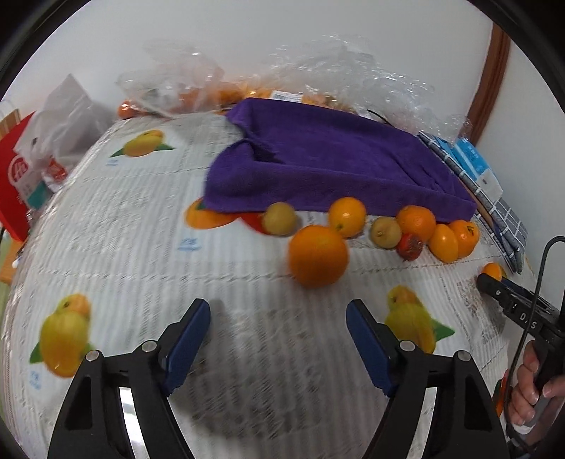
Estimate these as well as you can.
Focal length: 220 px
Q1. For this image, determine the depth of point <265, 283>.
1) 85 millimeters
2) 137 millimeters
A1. 2)

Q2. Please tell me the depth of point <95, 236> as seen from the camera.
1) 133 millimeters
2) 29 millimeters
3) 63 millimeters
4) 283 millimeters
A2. 1)

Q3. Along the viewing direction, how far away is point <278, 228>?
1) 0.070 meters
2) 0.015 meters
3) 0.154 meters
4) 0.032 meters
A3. 3)

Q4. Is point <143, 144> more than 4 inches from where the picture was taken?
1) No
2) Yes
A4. 2)

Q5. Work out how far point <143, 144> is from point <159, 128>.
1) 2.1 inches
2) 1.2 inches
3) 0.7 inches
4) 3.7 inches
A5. 1)

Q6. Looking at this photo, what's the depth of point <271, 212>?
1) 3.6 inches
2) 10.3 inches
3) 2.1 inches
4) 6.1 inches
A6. 4)

